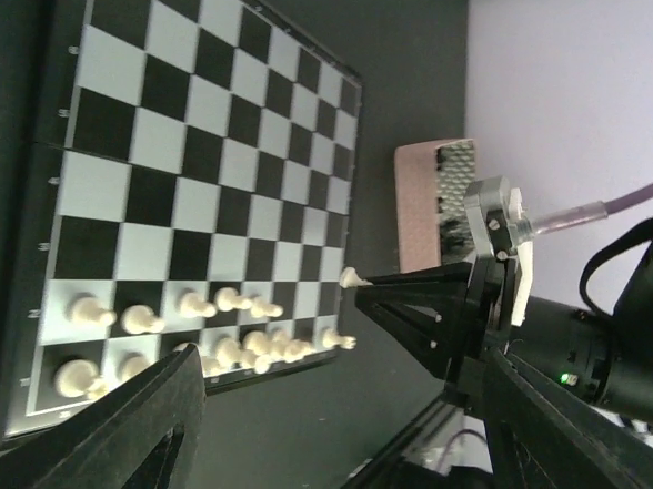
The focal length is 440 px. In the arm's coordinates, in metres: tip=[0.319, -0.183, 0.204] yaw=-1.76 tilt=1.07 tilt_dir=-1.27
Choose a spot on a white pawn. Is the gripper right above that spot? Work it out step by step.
White pawn: pixel (138, 319)
Where the gripper would land: (1, 293)
Error right in the picture ≈ 0.059 m
Error up in the picture ≈ -0.021 m
Picture right, in the arm's axes = (cos(yaw), sin(yaw)) = (cos(-1.76), sin(-1.76)) = (-0.188, -0.982)
Picture up, in the arm's axes = (-sin(yaw), cos(yaw)) = (0.982, -0.188)
Move = error right × picture right + error up × picture up = 0.059 × (-0.188, -0.982) + (-0.021) × (0.982, -0.188) = (-0.032, -0.054) m
New position = tip + move = (0.319, -0.183) + (-0.032, -0.054) = (0.287, -0.237) m
Length of the move = √((-0.032)² + (-0.054)²) = 0.063 m
Lined up (within 0.02 m)? 0.063 ≥ 0.02, so no
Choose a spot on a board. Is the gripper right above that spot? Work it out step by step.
Board: pixel (190, 167)
Where the gripper would land: (1, 293)
Error right in the picture ≈ 0.096 m
Error up in the picture ≈ 0.066 m
Picture right, in the arm's axes = (cos(yaw), sin(yaw)) = (cos(-1.76), sin(-1.76)) = (-0.188, -0.982)
Picture up, in the arm's axes = (-sin(yaw), cos(yaw)) = (0.982, -0.188)
Move = error right × picture right + error up × picture up = 0.096 × (-0.188, -0.982) + 0.066 × (0.982, -0.188) = (0.047, -0.107) m
New position = tip + move = (0.319, -0.183) + (0.047, -0.107) = (0.366, -0.290) m
Length of the move = √(0.047² + (-0.107)²) = 0.117 m
Lined up (within 0.02 m)? 0.117 ≥ 0.02, so no
